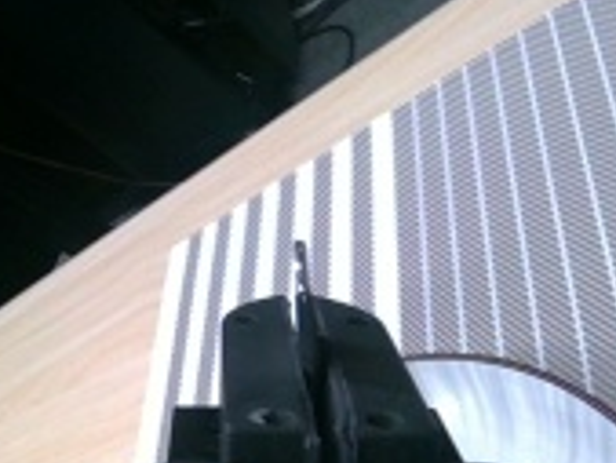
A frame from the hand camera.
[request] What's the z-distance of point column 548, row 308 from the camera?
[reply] 256 mm.
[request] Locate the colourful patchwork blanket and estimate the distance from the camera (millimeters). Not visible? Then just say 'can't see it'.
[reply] can't see it
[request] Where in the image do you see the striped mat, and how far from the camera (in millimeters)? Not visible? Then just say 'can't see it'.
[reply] column 614, row 173, 268 mm
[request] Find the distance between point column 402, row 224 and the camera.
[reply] 323 mm.
